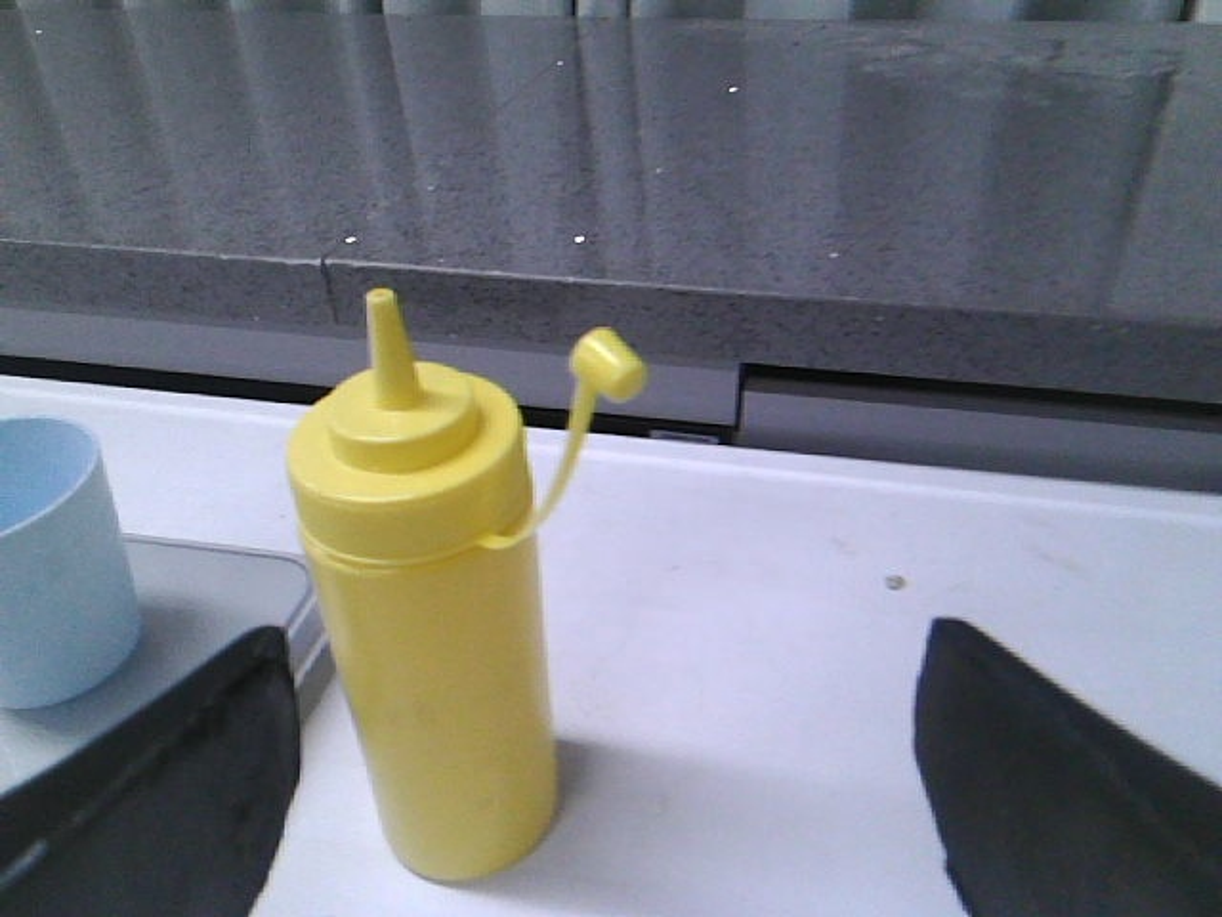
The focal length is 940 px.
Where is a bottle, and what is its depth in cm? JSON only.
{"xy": [409, 476], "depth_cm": 23.0}
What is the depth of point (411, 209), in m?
0.559
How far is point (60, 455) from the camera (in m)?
0.338
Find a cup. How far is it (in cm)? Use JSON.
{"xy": [69, 616], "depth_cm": 31.2}
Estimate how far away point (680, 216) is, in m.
0.536
